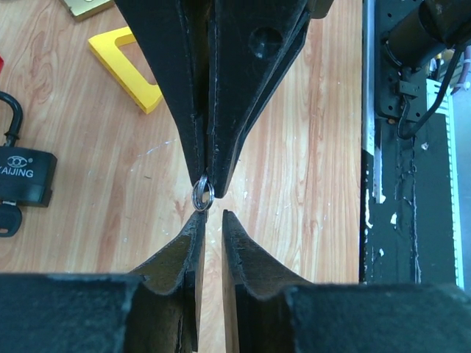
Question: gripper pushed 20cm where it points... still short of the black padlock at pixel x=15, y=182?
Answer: No

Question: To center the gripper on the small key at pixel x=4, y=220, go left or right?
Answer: Left

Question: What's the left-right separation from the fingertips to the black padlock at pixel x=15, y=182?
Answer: 17cm left

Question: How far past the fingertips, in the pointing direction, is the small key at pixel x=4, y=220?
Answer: About 6cm

